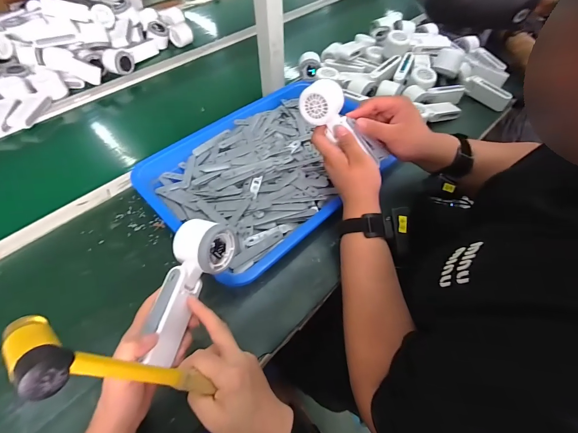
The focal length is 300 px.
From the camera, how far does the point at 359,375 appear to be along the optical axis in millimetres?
389

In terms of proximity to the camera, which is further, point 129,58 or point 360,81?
point 129,58

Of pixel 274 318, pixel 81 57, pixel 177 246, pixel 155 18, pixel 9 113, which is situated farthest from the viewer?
pixel 155 18

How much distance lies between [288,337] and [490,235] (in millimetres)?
284

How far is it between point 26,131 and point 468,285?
3.037 ft

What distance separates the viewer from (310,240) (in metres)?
0.508

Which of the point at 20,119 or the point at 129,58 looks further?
the point at 129,58

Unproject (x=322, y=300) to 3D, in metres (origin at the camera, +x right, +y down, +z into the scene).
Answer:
(0.051, 0.127, 0.453)

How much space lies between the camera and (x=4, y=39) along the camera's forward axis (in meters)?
0.763

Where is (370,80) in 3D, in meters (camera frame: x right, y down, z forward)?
(0.194, -0.325, 0.720)

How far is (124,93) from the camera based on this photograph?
94.6 cm

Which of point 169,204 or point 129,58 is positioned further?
point 129,58

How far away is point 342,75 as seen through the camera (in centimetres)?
72.8

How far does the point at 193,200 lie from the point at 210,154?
126 millimetres

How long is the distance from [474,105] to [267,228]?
641 mm

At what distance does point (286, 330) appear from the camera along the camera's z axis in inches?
16.59

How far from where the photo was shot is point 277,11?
1.931 ft

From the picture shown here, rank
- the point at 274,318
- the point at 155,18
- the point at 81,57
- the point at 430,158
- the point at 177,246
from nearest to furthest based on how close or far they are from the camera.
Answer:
the point at 177,246
the point at 274,318
the point at 430,158
the point at 81,57
the point at 155,18

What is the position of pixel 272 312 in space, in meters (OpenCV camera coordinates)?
(-0.024, 0.140, 0.438)

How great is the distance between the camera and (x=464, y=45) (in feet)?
2.823

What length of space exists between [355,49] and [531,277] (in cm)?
73.4

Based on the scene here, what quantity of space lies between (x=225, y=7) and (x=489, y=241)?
4.500 feet

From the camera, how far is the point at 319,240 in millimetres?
507
